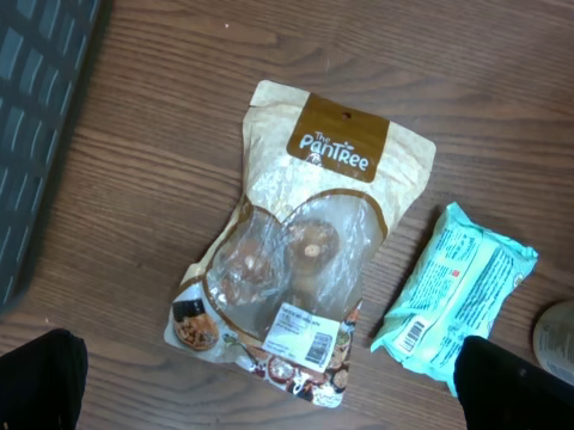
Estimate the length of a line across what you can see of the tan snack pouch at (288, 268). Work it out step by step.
Actual size ≈ 21.8 cm
Edge pixels: (248, 371), (351, 108)
Size in the image = √((351 - 248)² + (371 - 108)²) = 282 px
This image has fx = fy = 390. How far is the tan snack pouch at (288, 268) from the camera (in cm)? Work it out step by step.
Depth = focal length × actual size / size in the image = 390 × 21.8 / 282 = 30.1 cm
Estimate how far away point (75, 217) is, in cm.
32.0
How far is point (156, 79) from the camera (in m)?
0.326
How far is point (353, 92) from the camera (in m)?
0.323
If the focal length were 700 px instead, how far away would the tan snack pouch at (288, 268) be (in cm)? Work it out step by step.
Depth = focal length × actual size / size in the image = 700 × 21.8 / 282 = 54.1 cm
